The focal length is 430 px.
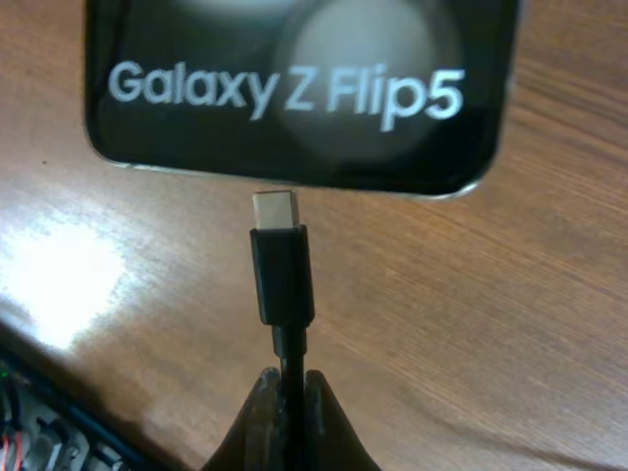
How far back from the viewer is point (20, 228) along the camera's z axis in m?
0.366

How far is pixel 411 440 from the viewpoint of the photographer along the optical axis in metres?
0.270

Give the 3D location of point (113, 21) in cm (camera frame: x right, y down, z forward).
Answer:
(-3.4, -3.6, 7.0)

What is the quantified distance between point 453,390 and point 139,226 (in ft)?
0.837

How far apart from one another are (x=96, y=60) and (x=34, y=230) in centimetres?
35.7

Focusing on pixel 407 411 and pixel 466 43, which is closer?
pixel 466 43

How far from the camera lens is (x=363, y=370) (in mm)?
280

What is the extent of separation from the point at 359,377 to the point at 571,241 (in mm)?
152

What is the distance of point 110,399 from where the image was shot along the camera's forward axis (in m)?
0.334

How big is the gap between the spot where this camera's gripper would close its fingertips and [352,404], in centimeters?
20.4

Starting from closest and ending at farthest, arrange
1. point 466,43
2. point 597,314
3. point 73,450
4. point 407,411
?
point 466,43 → point 597,314 → point 407,411 → point 73,450

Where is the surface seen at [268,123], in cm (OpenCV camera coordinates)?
(-0.7, -1.8, 6.6)

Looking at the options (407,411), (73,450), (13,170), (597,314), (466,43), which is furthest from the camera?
(13,170)

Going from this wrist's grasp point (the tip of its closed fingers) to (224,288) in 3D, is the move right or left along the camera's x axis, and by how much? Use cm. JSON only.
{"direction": "left", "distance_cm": 6.2}

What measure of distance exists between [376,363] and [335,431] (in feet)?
0.728

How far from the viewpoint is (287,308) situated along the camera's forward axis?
85mm

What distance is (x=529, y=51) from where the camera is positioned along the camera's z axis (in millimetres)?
259

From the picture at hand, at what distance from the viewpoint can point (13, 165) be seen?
0.371 meters

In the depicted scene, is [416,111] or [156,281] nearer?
[416,111]

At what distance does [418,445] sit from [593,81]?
0.795ft

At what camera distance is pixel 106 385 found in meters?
0.336

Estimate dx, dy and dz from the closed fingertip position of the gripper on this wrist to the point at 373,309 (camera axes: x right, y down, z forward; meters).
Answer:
(0.042, 0.014, 0.184)

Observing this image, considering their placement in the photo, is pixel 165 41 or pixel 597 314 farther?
pixel 597 314

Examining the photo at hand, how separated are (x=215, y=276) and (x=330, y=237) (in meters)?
0.092

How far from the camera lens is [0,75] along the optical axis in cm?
37.9

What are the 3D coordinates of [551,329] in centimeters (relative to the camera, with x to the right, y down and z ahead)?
(13.8, 5.5, 25.1)

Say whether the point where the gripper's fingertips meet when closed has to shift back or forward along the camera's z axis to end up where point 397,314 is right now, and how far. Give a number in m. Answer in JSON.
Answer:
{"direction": "forward", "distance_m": 0.180}
